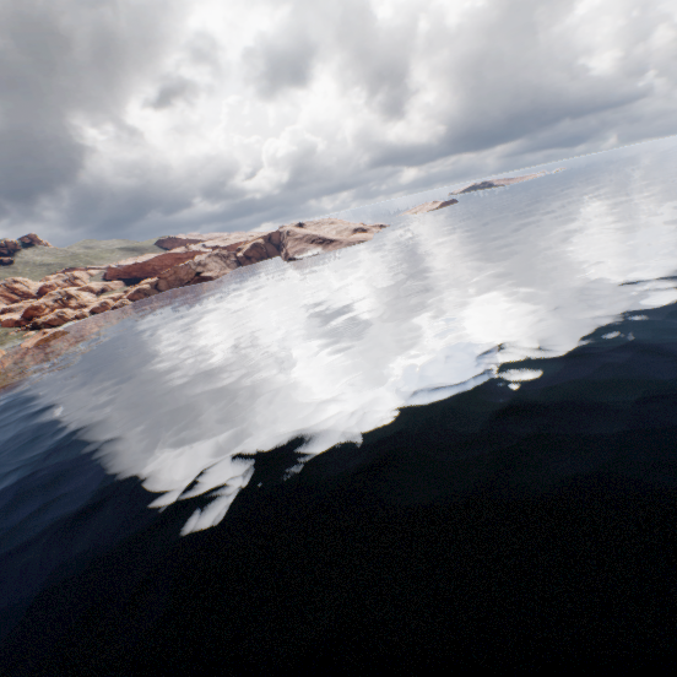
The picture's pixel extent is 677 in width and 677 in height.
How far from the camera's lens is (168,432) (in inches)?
1351

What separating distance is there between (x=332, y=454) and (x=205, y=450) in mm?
10632

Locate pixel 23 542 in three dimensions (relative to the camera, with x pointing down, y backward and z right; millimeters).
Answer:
(13008, -24598, -20139)

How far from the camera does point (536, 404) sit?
89.0ft

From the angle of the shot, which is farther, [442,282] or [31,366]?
[31,366]

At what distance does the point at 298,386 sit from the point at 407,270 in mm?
44932

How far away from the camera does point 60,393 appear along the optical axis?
2024 inches

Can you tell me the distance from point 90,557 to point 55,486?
11.1m

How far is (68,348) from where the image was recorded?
77042mm

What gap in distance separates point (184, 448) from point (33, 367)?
188 feet

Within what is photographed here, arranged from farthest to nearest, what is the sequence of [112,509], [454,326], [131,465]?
[454,326], [131,465], [112,509]

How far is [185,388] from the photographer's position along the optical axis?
1706 inches

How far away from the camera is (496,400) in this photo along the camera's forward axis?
93.5ft

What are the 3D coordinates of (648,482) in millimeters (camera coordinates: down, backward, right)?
(6718, -19613, 14482)

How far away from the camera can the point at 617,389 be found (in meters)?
26.9

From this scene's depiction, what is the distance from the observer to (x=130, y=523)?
24.3 meters

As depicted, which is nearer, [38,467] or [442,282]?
[38,467]

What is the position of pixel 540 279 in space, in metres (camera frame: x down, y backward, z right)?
(-7.86, -52.32, 26.10)

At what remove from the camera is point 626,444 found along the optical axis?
2218 cm

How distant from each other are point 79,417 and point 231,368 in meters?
17.0

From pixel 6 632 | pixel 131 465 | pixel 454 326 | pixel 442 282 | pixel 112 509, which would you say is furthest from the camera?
pixel 442 282

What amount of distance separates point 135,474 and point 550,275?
172 ft

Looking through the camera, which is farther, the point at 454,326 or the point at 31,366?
the point at 31,366
